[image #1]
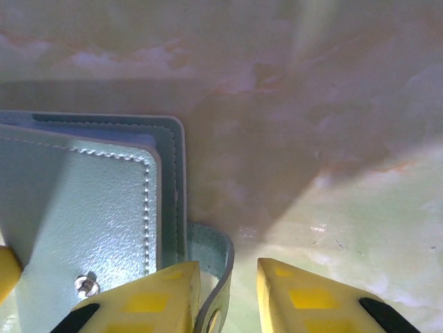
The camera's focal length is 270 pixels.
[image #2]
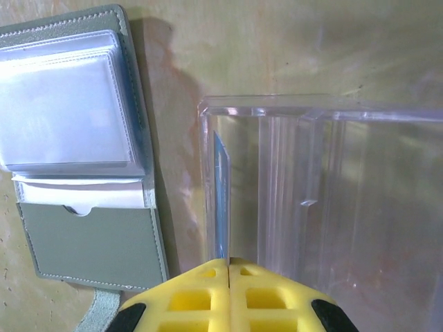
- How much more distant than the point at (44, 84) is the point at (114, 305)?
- 4.3 centimetres more distance.
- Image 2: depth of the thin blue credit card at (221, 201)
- The depth is 13.6 centimetres.
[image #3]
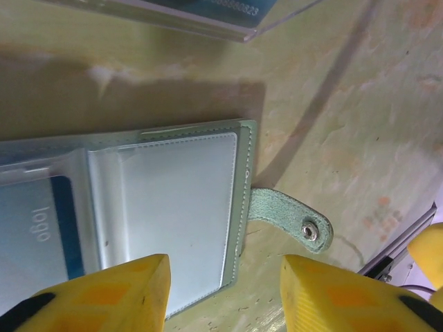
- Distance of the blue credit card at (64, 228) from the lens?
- 8.5 centimetres from the camera.
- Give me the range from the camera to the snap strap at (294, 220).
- About 14.7 centimetres.
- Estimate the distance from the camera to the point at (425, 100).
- Approximately 28.5 centimetres.
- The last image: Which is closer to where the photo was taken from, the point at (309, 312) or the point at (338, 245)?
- Should be the point at (309, 312).
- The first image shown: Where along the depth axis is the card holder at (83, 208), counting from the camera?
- About 9.2 centimetres.
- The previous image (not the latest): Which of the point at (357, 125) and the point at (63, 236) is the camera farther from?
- I think the point at (63, 236).
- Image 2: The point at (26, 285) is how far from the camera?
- About 21.0 centimetres.
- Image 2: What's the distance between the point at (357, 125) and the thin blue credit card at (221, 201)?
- Best guess: 7.1 centimetres.
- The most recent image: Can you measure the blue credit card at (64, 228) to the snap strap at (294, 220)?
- Somewhere around 10.9 centimetres.
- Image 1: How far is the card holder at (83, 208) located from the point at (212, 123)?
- About 5.3 centimetres apart.
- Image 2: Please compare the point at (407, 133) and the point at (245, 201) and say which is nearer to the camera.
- The point at (407, 133), by the look of it.
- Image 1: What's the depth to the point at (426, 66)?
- Roughly 8.0 centimetres from the viewpoint.
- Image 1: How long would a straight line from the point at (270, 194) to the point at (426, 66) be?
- Somewhere around 6.3 centimetres.
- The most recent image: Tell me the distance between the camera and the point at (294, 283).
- About 7.9 centimetres from the camera.
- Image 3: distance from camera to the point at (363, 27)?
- Roughly 16.7 centimetres.
